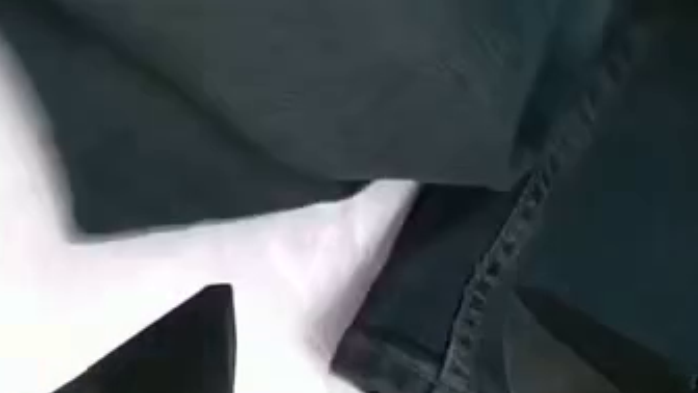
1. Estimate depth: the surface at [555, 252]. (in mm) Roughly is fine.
~240 millimeters.
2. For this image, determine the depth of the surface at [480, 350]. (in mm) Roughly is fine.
~239 millimeters.
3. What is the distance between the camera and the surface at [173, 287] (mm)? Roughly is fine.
~257 millimeters.
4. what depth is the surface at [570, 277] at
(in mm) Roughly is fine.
~240 millimeters.
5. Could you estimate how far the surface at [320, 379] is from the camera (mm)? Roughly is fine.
~271 millimeters.
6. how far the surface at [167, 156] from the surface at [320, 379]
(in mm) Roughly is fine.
~108 millimeters.
